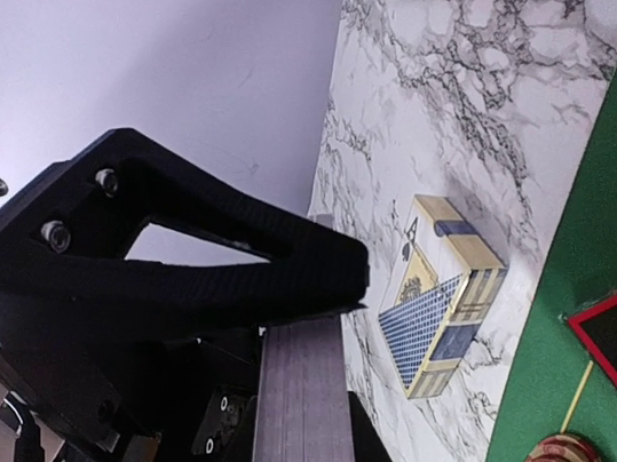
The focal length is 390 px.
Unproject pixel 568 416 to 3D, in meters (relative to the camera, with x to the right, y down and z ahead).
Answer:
(0.091, 0.066, 0.107)

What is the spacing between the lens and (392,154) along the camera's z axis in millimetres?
281

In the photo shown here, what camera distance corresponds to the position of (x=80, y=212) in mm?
82

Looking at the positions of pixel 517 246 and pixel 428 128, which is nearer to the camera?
pixel 517 246

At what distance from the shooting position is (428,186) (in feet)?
0.740

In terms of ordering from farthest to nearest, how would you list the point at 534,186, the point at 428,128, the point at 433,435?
the point at 428,128, the point at 433,435, the point at 534,186

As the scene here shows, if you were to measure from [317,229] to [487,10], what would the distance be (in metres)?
0.154

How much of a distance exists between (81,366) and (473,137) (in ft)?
0.616

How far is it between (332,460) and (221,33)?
492 mm

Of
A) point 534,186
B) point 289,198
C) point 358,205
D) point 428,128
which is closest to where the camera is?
point 534,186

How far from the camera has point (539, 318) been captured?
5.10 inches

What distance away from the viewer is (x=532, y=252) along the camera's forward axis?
139mm

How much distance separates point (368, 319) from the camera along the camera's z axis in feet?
1.042

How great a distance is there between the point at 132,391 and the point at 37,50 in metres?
0.508

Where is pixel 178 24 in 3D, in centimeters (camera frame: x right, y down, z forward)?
(-16.3, -25.7, 42.8)

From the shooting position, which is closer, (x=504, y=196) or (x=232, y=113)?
(x=504, y=196)

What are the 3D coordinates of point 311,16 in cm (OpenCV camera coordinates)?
(0.6, -26.9, 44.7)

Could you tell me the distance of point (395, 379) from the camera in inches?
10.12

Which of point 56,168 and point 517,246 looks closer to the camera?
point 56,168

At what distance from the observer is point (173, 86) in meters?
0.476

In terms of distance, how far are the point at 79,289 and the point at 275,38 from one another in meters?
0.471

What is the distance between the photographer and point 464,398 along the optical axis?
175 millimetres

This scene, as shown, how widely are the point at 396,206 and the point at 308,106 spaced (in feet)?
0.973
